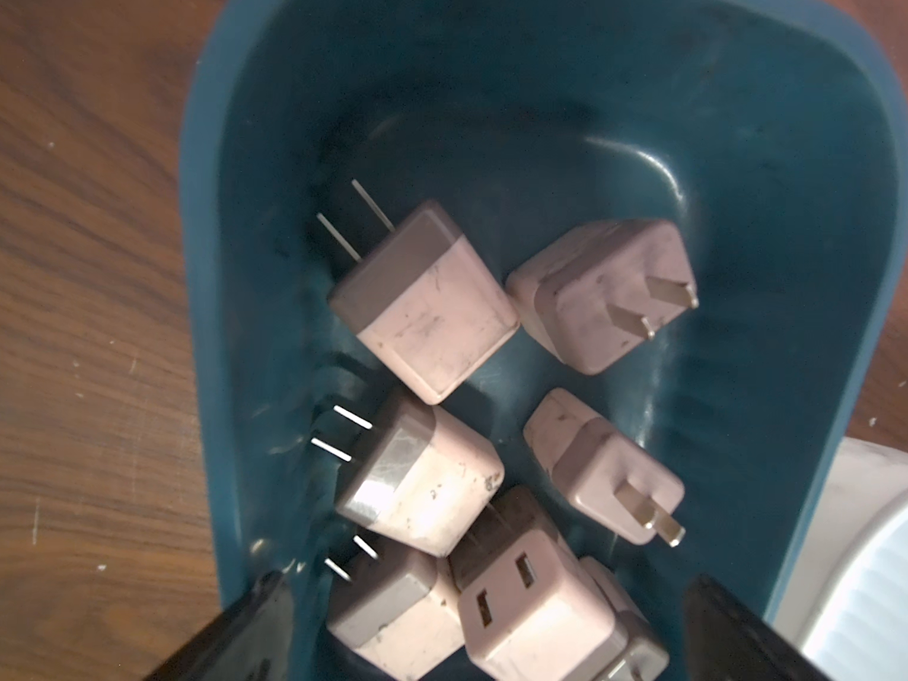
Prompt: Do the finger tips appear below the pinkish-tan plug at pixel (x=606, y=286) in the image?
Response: Yes.

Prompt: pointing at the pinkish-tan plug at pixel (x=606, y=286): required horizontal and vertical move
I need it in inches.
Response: 1.3 inches to the right, 2.0 inches up.

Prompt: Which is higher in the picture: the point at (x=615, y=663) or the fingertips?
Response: The fingertips.

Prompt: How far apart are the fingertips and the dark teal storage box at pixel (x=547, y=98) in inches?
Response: 4.8 inches.

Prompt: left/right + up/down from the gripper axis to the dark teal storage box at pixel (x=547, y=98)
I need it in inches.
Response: 0.8 inches to the right, 3.7 inches up.

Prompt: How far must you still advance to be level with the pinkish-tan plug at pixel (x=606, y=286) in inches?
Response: 1.4 inches.

